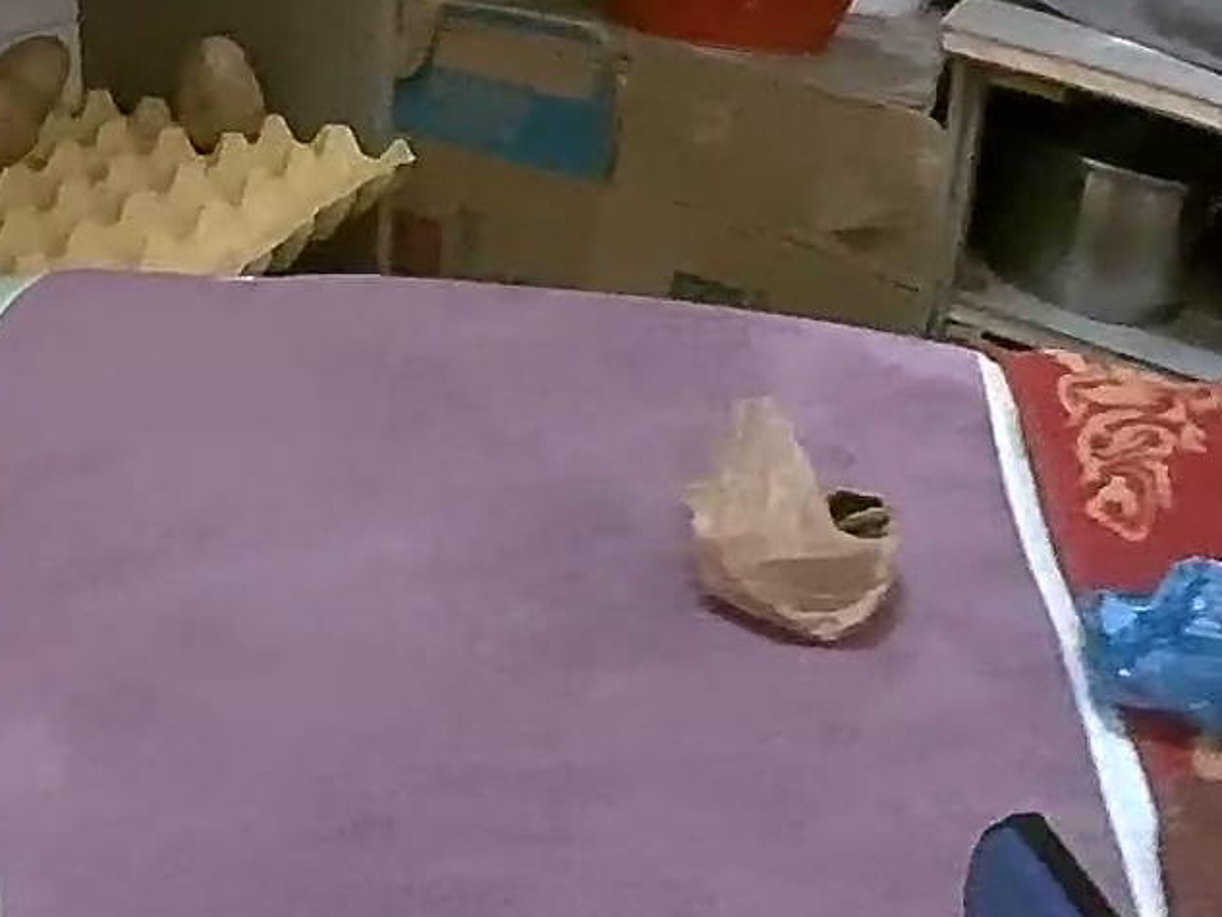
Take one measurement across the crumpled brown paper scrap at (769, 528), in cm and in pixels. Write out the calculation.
Physical span ≈ 5.4 cm
Edge pixels: (709, 465), (863, 628)
Span in the image = √((863 - 709)² + (628 - 465)²) = 224 px
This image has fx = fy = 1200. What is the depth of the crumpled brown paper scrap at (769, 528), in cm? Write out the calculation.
Distance from the camera = focal length · physical span / span in the image = 1200 · 5.4 / 224 = 28.9 cm
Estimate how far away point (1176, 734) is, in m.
0.249
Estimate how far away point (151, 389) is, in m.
0.365
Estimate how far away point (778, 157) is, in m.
0.654
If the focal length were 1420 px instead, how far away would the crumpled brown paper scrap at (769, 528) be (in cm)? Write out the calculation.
Distance from the camera = focal length · physical span / span in the image = 1420 · 5.4 / 224 = 34.2 cm
